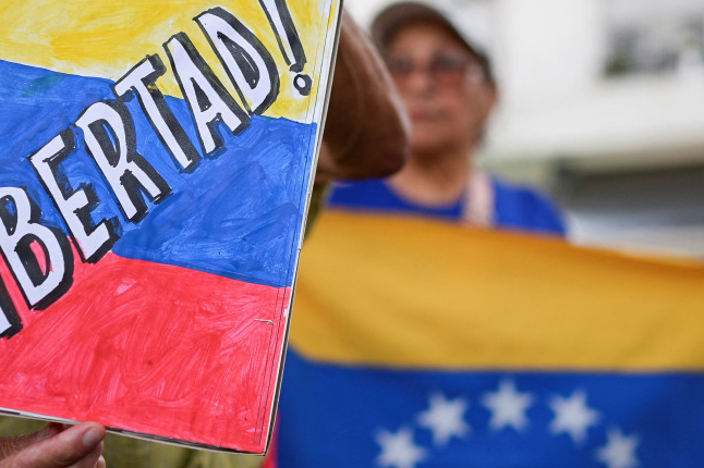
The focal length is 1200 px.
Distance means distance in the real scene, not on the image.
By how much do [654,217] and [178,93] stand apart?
2265cm

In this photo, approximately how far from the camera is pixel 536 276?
11.1 feet

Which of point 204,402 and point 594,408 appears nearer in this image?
point 204,402

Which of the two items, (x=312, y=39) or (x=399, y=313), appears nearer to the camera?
(x=312, y=39)

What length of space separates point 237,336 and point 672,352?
245cm

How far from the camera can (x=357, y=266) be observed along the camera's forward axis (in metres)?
3.33

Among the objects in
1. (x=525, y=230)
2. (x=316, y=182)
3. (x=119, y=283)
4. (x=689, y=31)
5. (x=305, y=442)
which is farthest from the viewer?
(x=689, y=31)

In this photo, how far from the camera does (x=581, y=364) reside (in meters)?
3.29

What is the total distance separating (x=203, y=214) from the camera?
114cm

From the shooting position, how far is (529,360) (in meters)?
3.26

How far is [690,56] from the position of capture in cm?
2143

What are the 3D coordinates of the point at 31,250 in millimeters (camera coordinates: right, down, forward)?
(-294, 16, 1090)

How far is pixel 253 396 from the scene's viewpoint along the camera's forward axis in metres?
1.13

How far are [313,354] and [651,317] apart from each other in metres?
0.97

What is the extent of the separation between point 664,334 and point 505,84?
20730mm

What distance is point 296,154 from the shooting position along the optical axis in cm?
116

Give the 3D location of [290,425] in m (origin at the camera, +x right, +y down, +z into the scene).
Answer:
(-0.16, 0.48, 3.04)

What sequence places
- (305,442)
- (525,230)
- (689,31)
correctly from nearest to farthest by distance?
(305,442)
(525,230)
(689,31)

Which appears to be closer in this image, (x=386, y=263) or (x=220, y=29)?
(x=220, y=29)

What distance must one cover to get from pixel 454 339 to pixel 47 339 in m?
2.26

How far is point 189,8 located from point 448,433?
2.16 metres

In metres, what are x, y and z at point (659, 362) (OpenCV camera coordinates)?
(0.83, 0.35, 3.35)

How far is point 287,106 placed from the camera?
45.8 inches
